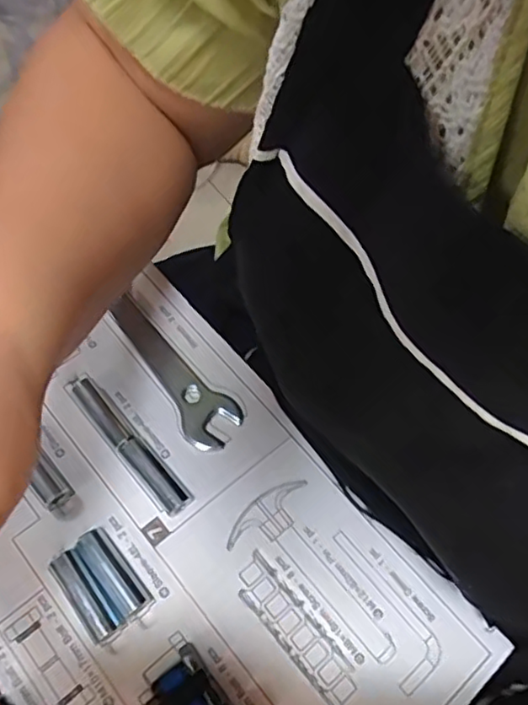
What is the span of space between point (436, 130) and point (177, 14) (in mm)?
136

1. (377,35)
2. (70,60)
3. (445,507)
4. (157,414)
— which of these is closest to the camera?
(377,35)

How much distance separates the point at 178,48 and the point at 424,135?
131 mm

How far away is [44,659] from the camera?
0.31 meters

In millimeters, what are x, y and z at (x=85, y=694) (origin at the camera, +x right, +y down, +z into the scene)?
(-88, 168, 304)

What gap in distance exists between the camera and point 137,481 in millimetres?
352

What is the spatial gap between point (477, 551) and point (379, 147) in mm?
152

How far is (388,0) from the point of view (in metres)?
0.20

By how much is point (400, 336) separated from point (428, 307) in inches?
0.55

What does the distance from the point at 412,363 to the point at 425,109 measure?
3.32 inches

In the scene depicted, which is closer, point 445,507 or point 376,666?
point 445,507

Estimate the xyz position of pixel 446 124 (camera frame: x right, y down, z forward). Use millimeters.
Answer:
(60, -74, 206)

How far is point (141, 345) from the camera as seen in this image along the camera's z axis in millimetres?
403

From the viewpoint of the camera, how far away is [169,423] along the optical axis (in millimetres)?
375

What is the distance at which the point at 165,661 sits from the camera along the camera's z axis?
1.032ft

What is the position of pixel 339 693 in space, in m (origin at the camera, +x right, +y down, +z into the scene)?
(0.038, 0.172, 0.315)

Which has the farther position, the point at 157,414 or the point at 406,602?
the point at 157,414

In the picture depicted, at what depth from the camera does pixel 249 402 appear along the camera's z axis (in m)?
0.38

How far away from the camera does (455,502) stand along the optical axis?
22.7 centimetres

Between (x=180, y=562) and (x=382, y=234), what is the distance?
0.21 metres

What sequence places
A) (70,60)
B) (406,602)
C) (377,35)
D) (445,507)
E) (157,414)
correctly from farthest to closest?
(157,414) → (406,602) → (70,60) → (445,507) → (377,35)

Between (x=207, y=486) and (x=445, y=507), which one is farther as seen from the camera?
(x=207, y=486)

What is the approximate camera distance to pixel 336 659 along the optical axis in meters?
0.32
